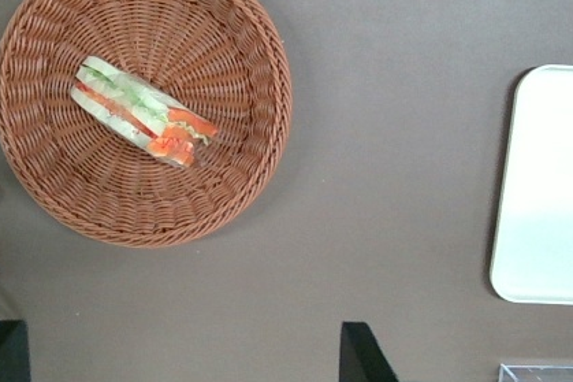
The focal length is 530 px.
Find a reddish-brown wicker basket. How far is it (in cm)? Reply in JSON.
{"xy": [62, 56], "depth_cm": 55.0}
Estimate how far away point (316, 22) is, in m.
0.557
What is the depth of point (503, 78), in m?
0.566
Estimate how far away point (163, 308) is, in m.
0.611
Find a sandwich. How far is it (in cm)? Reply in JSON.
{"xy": [144, 111], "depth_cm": 45.8}
